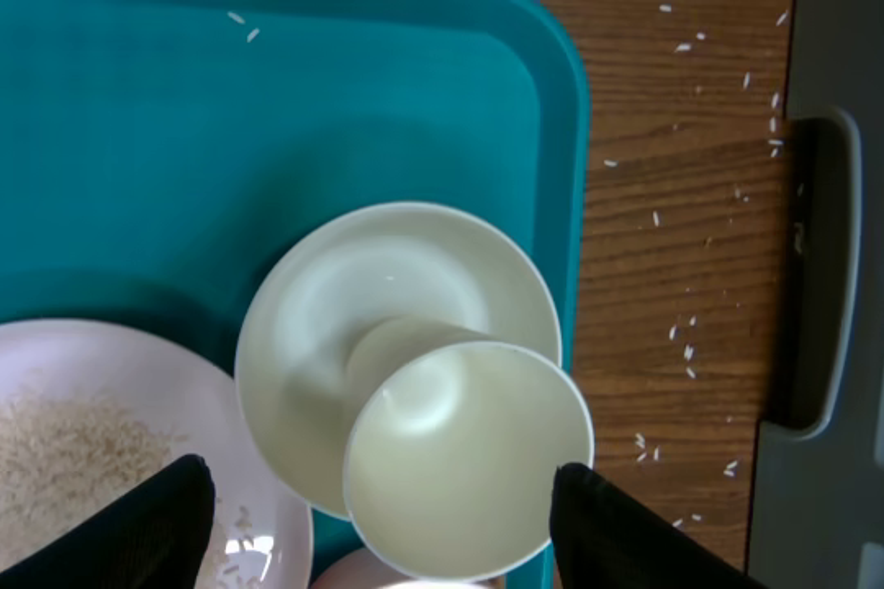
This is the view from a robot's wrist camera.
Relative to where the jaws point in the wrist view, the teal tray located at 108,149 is 33 mm up.
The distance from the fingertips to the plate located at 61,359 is 168 mm.
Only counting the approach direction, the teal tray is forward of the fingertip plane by 139 mm.
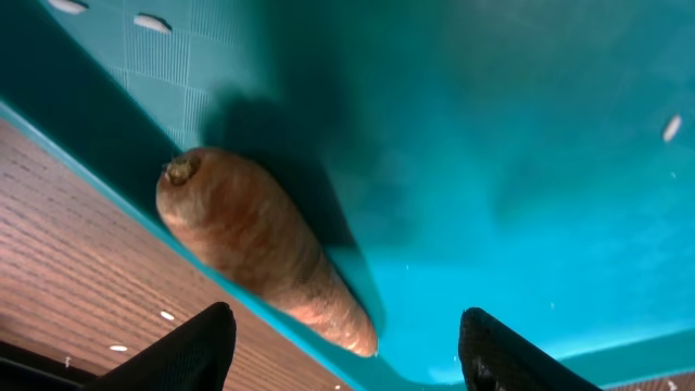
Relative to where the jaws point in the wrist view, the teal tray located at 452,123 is 49 mm up.
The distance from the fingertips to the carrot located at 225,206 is 45 mm.
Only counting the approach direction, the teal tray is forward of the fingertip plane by 21 mm.
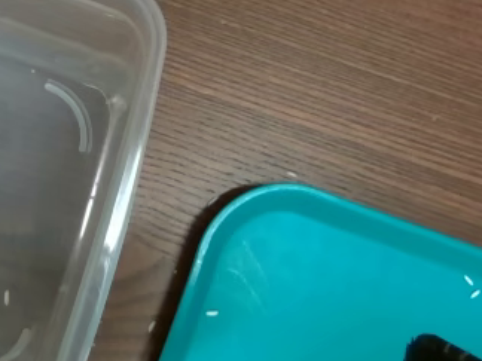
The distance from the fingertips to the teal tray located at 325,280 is 186 mm.
